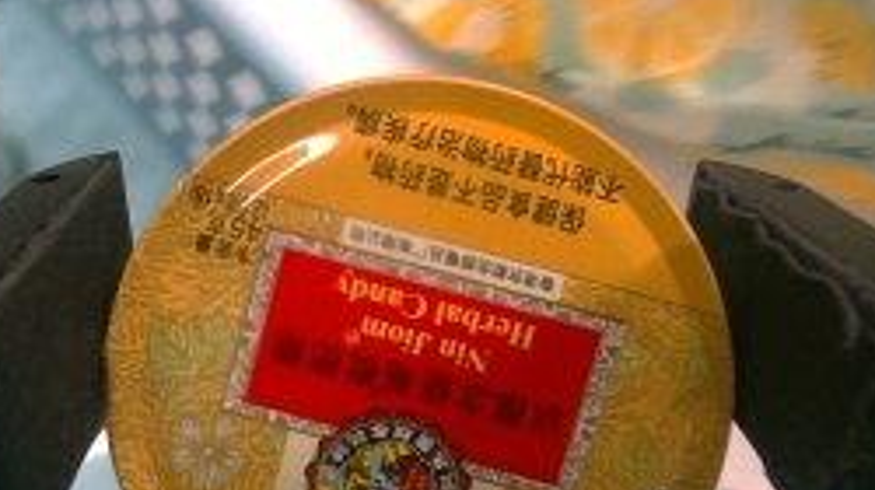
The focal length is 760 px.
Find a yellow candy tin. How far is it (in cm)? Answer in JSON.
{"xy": [421, 376], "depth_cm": 7.5}
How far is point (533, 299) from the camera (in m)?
0.076
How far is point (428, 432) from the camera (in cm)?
7.4
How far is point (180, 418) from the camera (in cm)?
7.6
